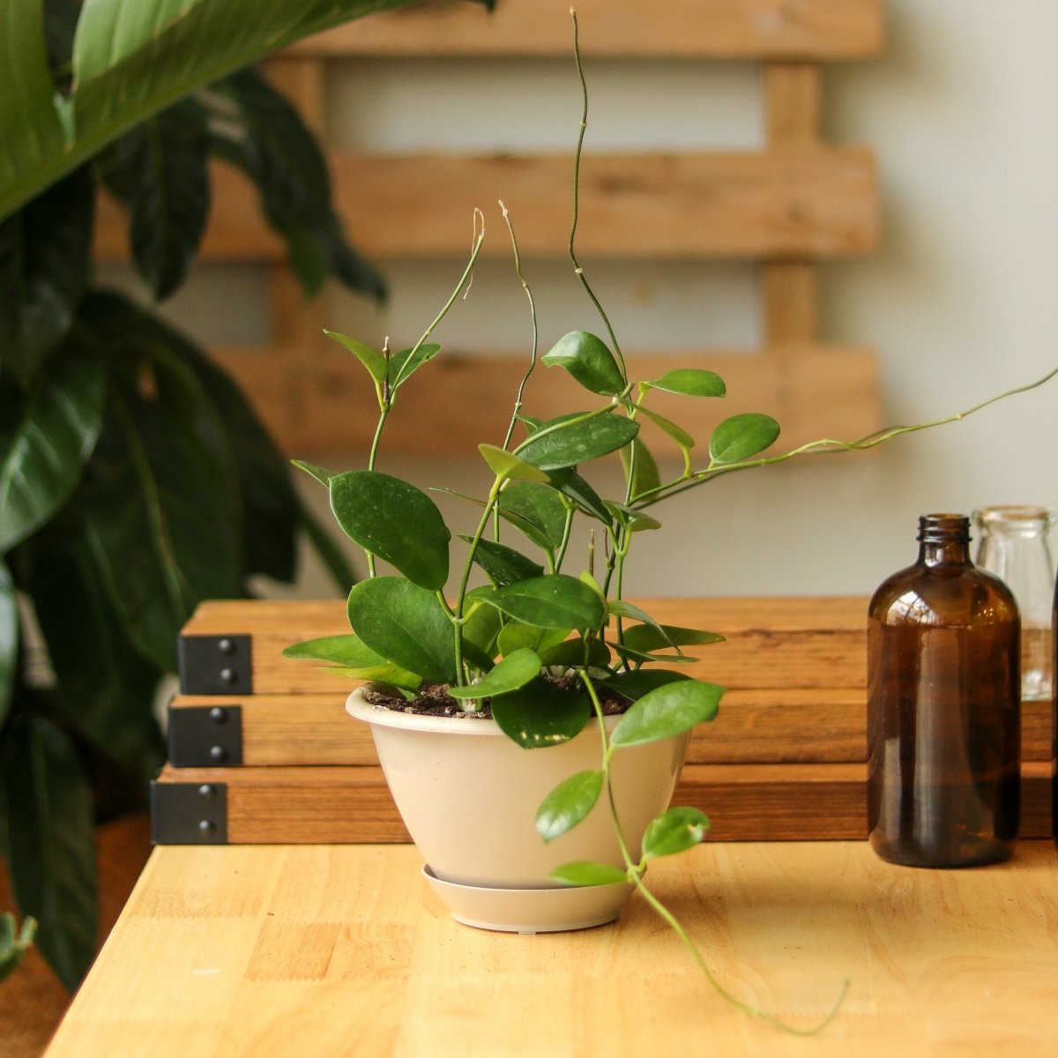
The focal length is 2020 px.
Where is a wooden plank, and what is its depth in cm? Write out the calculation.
Pixel: (696, 787)
Opposite edges: (157, 781), (1046, 800)
Size in pixels = sqrt((1046 - 157)^2 + (800 - 781)^2) = 889 px
True size: about 45.3 cm
Depth = focal length * true size / size in pixels = 2020 * 45.3 / 889 = 102.9 cm
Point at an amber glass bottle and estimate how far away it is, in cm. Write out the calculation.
Pixel: (943, 708)
Opposite edges: (943, 514), (943, 867)
Size in pixels = 867 - 514 = 353 px
True size: about 16.6 cm
Depth = focal length * true size / size in pixels = 2020 * 16.6 / 353 = 95.0 cm
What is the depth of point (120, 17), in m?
1.277
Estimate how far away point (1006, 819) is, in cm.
96.6
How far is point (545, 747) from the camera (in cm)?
85.4
